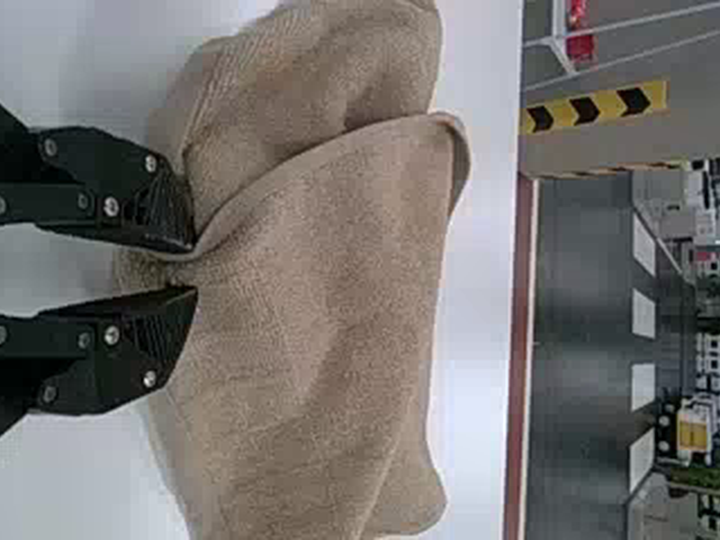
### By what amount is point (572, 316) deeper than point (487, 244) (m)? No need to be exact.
3.3

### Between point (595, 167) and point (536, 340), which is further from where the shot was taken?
point (536, 340)

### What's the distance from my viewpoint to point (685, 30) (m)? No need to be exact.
1.9

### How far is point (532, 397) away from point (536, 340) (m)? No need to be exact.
0.4

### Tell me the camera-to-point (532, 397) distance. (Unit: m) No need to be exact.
3.1

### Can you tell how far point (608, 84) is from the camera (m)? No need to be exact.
2.0

